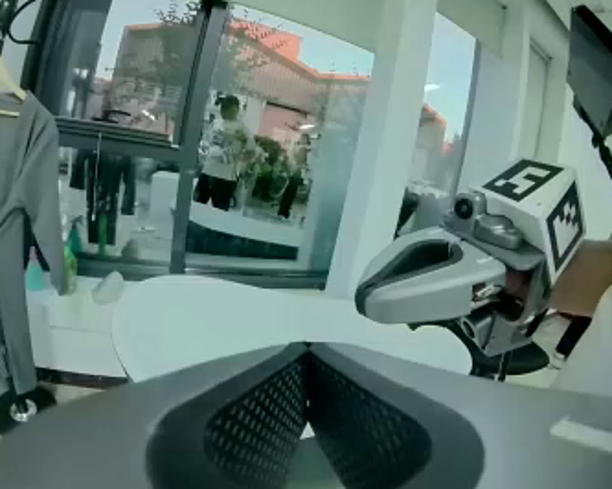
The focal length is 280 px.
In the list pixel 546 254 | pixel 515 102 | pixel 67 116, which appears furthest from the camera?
pixel 515 102

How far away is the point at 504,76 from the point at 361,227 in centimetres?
147.5

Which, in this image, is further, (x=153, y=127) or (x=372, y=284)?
(x=153, y=127)

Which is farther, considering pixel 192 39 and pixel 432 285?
pixel 192 39

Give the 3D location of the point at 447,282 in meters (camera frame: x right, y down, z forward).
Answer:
(0.094, 0.026, 0.174)

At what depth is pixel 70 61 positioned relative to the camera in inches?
32.20

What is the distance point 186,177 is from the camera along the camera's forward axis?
109.6 centimetres

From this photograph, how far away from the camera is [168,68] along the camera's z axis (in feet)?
3.187

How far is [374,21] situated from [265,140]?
2.678 ft

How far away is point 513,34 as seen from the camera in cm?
127.1

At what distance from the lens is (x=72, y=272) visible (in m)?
0.892

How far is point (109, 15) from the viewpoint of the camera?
800mm

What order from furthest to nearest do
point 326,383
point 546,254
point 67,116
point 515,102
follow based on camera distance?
point 515,102
point 67,116
point 546,254
point 326,383

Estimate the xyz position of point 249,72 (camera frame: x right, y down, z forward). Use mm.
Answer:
(-265, -785, 1114)

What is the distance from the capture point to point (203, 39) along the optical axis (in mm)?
932

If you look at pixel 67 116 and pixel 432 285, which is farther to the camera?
pixel 67 116

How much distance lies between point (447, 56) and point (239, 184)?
60.99 inches

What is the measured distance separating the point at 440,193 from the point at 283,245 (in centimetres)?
113.5

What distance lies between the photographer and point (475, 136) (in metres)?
1.653

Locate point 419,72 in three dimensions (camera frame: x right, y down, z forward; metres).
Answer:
(0.538, -0.794, 1.093)

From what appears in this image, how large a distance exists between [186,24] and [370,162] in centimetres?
103.0

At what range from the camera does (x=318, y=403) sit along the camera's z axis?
0.101m

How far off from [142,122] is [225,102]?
37.8cm
